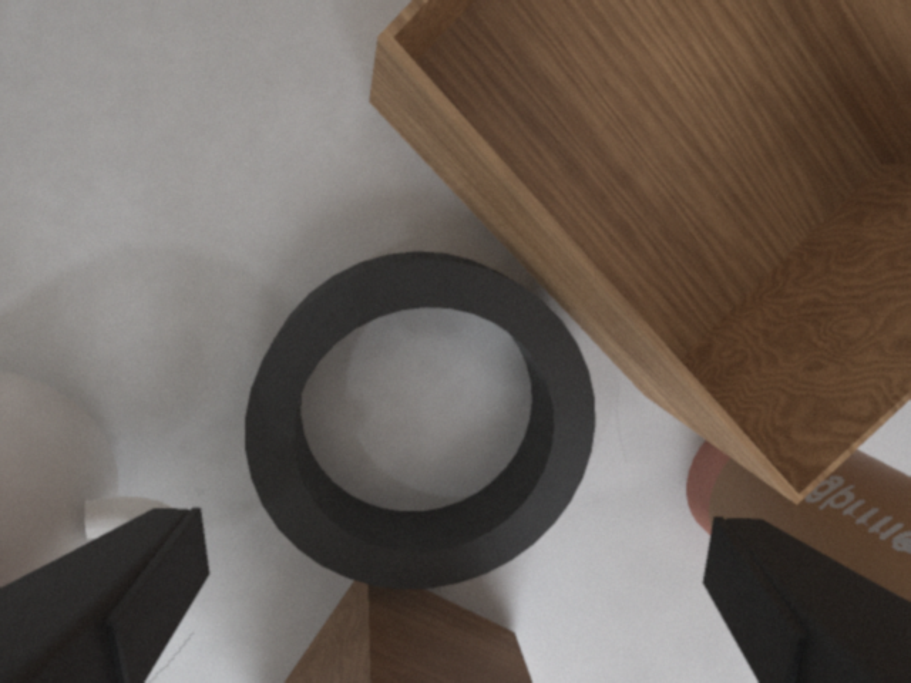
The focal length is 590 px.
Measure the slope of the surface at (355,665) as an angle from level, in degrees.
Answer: 90 deg.
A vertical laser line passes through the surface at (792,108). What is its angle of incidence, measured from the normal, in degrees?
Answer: 0 deg.
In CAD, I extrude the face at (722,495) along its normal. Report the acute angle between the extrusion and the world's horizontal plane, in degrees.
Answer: 0 deg.
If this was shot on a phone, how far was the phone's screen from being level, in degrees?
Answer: 17 deg.
